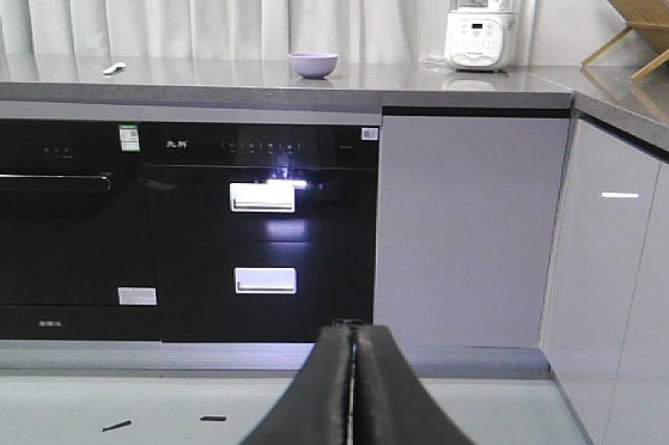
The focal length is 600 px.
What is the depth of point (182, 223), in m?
1.53
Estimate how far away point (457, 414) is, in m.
1.55
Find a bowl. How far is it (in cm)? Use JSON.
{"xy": [312, 66], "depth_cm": 151.4}
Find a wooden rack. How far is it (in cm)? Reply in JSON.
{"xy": [650, 12], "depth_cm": 160.6}
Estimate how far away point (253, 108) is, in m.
1.42
